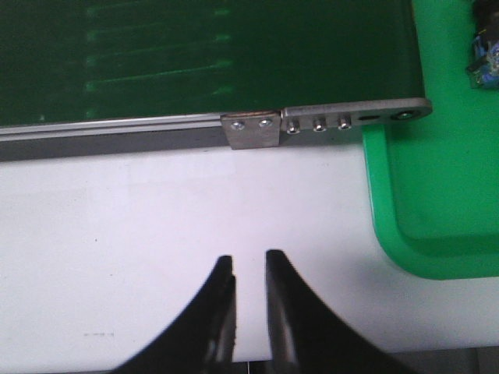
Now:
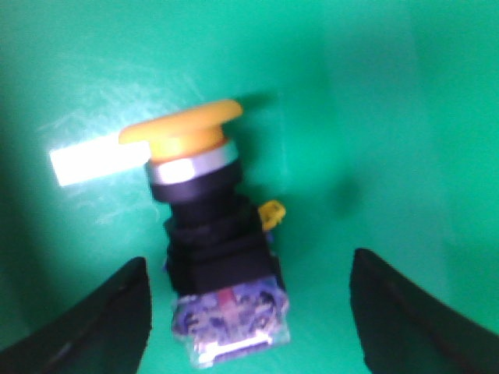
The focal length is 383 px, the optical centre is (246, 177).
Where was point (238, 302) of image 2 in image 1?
out of view
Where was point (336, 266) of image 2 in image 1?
out of view
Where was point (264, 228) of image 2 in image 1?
out of view
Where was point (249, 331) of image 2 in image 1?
out of view
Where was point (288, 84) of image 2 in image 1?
out of view
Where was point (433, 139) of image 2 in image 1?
out of view
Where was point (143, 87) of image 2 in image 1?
out of view
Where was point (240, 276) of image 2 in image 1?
out of view
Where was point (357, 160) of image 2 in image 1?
out of view
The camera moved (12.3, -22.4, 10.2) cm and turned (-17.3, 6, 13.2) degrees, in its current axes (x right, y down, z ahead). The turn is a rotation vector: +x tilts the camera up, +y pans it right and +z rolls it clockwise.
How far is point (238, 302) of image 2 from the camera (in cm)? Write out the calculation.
Match in image 1: out of view, so can't triangulate
Depth by eye ~ 11.8 cm
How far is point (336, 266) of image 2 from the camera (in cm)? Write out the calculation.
Match in image 1: out of view, so can't triangulate
Depth by eye ~ 15.1 cm
